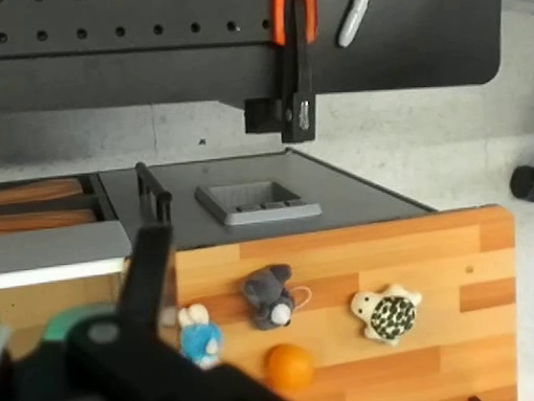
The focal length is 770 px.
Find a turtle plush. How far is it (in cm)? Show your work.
Pixel: (386, 308)
Opposite edges: (374, 340), (391, 285)
Span in pixels = sqrt((391 - 374)^2 + (340 - 285)^2) = 58 px
Real span ≈ 5.8 cm
Distance from the camera = focal length * real span / span in pixels = 770 * 5.8 / 58 = 77.0 cm
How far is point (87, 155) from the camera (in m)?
1.298
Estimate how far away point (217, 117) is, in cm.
134.6
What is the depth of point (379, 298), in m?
0.754
